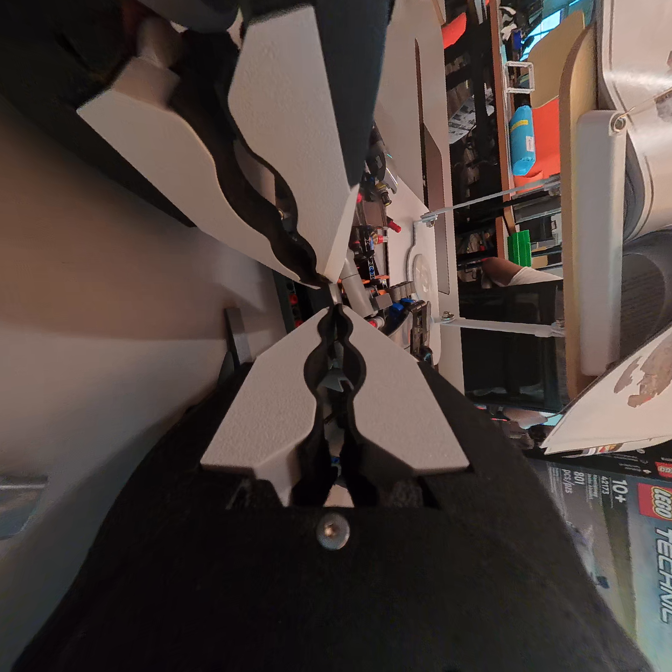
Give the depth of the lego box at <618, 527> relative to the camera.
Maybe 14.1 inches.
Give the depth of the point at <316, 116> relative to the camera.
Maybe 2.7 inches.
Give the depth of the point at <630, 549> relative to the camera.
Maybe 13.9 inches.
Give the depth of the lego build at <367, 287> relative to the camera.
Maybe 6.7 inches.
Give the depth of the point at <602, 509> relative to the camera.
Maybe 14.4 inches.
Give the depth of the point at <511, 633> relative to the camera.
Maybe 1.5 inches.
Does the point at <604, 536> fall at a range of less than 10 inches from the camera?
No.
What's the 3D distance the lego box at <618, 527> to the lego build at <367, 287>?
It comes to 18.6 inches.
